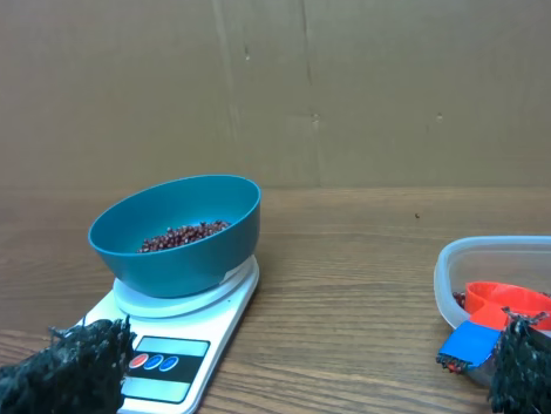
Could you work out how far sideways the hand has to go to line up with the blue bowl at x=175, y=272? No need to be exact. Reply in plain English.
=> Taken left-right from the claw, the blue bowl is located 12 centimeters left.
Is the scale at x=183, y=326 positioned to the left or right of the gripper in this frame? Reply in plain English.
=> Relative to my fingers, the scale is on my left.
Robot self-check: advance 30 centimeters in gripper direction; still short of the blue bowl?
=> Nope
how far left or right do the fingers have to go to be in line with the red scoop
No need to be exact. Reply in plain English.
=> The side offset from the fingertips to the red scoop works out to 12 centimeters right.
how far ahead along the gripper direction is the red scoop
No need to be exact. Reply in plain English.
=> Along the tool axis, the red scoop sits beyond the tool tip by 14 centimeters.
